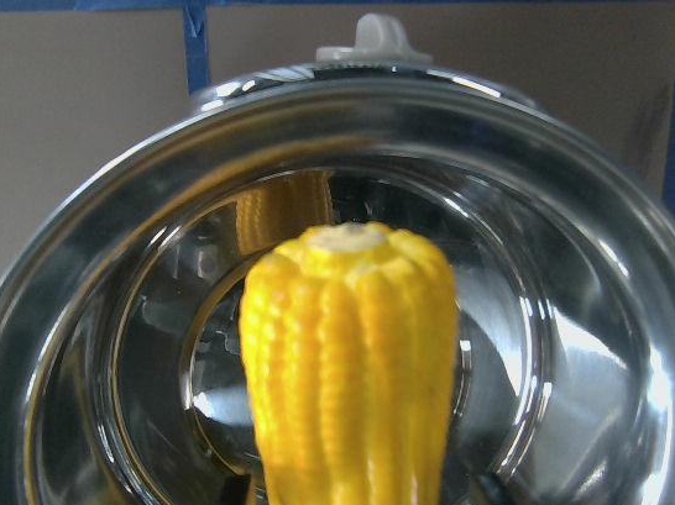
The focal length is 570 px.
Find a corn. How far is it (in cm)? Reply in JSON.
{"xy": [349, 308], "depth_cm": 14.2}
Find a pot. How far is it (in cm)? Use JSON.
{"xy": [98, 431], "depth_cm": 22.1}
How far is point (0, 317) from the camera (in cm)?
14.9
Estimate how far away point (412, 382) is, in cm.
14.8
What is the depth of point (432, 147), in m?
0.158
